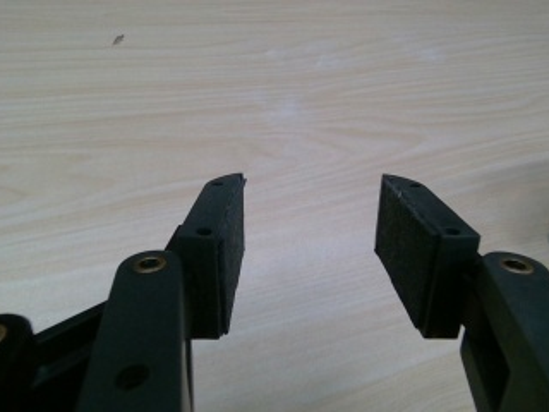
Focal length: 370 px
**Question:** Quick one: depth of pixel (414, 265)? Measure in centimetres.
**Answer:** 8.7

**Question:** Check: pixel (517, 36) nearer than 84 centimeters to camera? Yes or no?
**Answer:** Yes

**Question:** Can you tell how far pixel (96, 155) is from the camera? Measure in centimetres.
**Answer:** 21.3

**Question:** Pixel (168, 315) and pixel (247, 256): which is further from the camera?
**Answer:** pixel (247, 256)

